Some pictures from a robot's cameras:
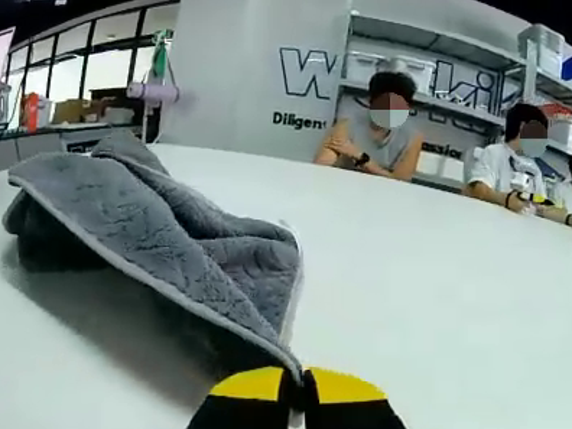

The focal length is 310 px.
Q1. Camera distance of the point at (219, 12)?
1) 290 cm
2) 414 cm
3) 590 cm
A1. 1

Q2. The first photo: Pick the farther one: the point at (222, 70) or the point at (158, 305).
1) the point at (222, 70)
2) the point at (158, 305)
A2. 1

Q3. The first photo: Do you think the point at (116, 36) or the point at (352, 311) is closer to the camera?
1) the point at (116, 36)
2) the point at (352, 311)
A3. 2

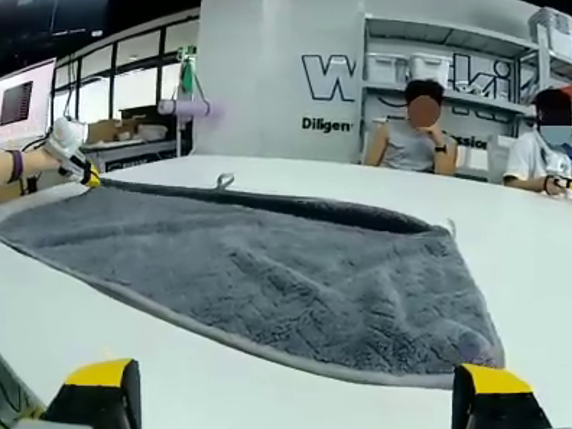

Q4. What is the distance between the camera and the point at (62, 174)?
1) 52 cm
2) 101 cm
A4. 1

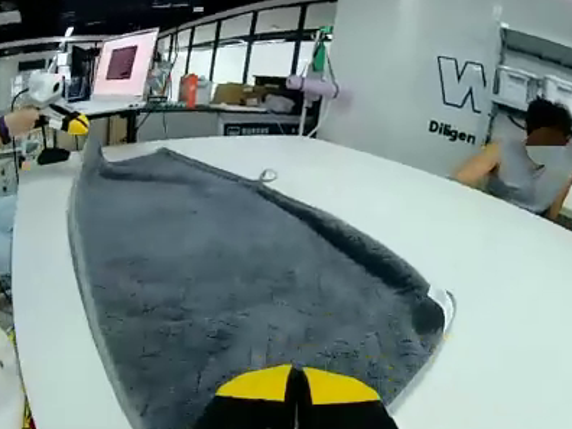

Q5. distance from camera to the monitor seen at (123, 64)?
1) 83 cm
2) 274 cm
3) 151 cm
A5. 1

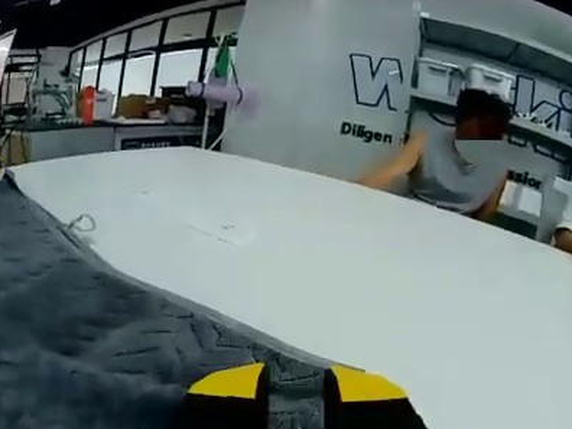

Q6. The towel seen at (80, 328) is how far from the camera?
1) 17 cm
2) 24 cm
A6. 1

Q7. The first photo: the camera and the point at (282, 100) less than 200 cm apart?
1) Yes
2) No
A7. 2

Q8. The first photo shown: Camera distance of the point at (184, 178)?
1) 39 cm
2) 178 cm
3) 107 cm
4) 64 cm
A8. 4

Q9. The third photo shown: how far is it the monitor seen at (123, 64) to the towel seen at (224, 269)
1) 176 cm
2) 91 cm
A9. 2

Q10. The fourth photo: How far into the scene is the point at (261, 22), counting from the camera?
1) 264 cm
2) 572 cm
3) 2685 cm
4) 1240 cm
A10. 1

